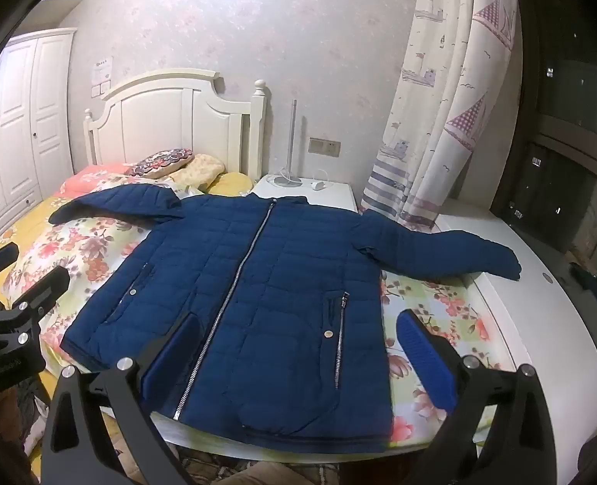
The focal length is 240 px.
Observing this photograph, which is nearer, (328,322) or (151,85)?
(328,322)

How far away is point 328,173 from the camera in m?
1.37

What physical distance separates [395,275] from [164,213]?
592 mm

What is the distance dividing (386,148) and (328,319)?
90.1cm

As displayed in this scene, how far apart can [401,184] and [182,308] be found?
0.98m

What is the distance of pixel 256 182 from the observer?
133.8 centimetres

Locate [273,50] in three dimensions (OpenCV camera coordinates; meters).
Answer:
(-0.136, -1.051, 0.987)

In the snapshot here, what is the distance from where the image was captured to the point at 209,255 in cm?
46.1

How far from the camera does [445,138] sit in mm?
526

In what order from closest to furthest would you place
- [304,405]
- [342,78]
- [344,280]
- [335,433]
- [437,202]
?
[335,433], [304,405], [344,280], [437,202], [342,78]

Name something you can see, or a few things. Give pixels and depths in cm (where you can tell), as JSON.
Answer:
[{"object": "bedspread", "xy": [446, 313], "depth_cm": 41.1}, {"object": "white sill", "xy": [531, 286]}]

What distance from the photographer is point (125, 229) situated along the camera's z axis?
0.49m

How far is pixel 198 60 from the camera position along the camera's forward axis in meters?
1.02

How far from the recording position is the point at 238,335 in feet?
1.05

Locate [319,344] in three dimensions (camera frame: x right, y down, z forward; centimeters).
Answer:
(3.0, 14.7, 32.2)

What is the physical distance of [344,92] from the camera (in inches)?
43.03

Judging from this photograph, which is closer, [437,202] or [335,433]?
[335,433]

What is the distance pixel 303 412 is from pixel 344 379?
0.243 feet
